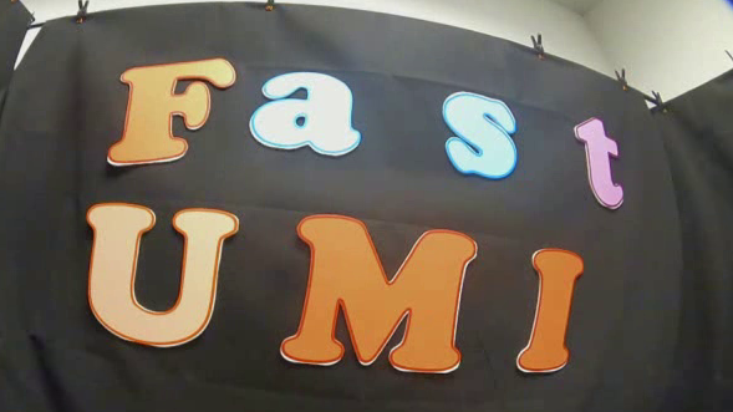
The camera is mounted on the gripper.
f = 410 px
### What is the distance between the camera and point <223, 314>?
63.7 cm

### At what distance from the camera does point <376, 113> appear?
79.7 cm

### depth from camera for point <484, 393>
69.2 cm

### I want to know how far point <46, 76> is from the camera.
69.2 cm

